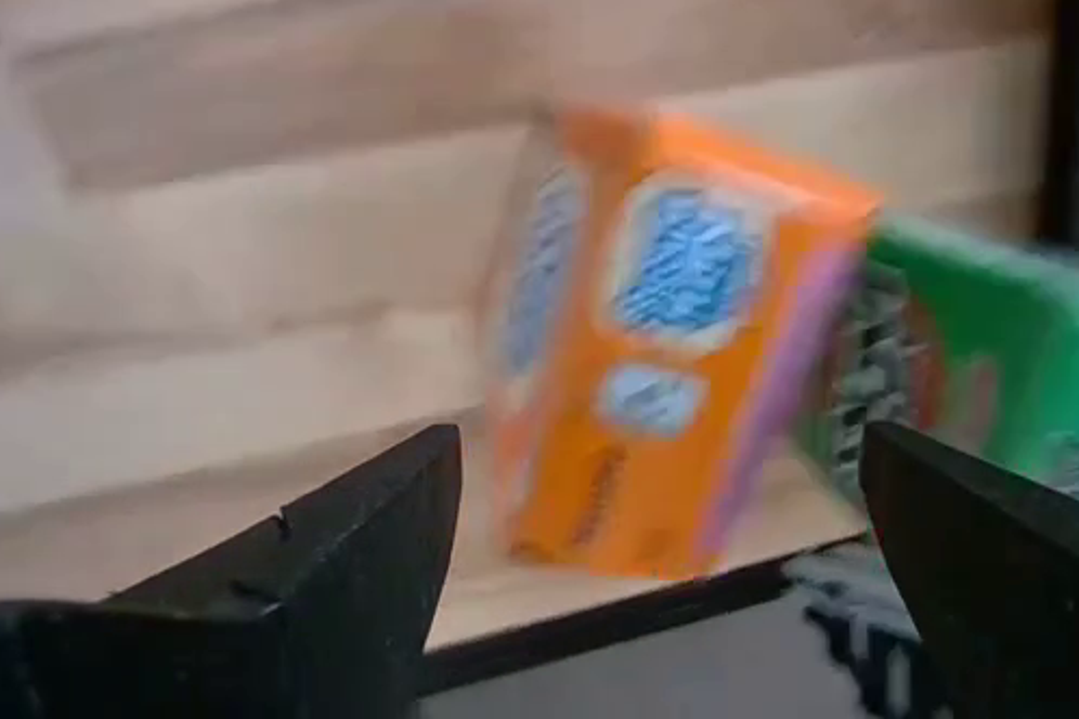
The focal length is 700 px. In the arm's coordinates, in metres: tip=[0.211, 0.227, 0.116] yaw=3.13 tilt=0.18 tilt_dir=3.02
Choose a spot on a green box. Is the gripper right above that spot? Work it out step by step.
Green box: pixel (1023, 375)
Where the gripper would land: (671, 449)
Gap right in the image ≈ 0.074 m
Gap up in the image ≈ 0.001 m
Image right, in the arm's axes = (cos(yaw), sin(yaw)) = (cos(3.13), sin(3.13)) = (-1.000, 0.012)
Image up, in the arm's axes = (-sin(yaw), cos(yaw)) = (-0.012, -1.000)
Move = gap right × image right + gap up × image up = 0.074 × (-1.000, 0.012) + 0.001 × (-0.012, -1.000) = (-0.074, 0.000) m
Target = tip + move = (0.211, 0.227) + (-0.074, 0.000) = (0.137, 0.227) m
Length of the move = √((-0.074)² + 0.000²) = 0.074 m
Lined up (within 0.02 m)? 0.074 ≥ 0.02, so no
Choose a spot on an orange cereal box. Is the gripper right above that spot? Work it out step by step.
Orange cereal box: pixel (655, 351)
Where the gripper would land: (671, 449)
Gap right in the image ≈ -0.003 m
Gap up in the image ≈ 0.016 m
Image right, in the arm's axes = (cos(yaw), sin(yaw)) = (cos(3.13), sin(3.13)) = (-1.000, 0.012)
Image up, in the arm's axes = (-sin(yaw), cos(yaw)) = (-0.012, -1.000)
Move = gap right × image right + gap up × image up = -0.003 × (-1.000, 0.012) + 0.016 × (-0.012, -1.000) = (0.003, -0.016) m
Target = tip + move = (0.211, 0.227) + (0.003, -0.016) = (0.214, 0.211) m
Length of the move = √(0.003² + (-0.016)²) = 0.016 m
Lined up (within 0.02 m)? 0.016 < 0.02, so yes
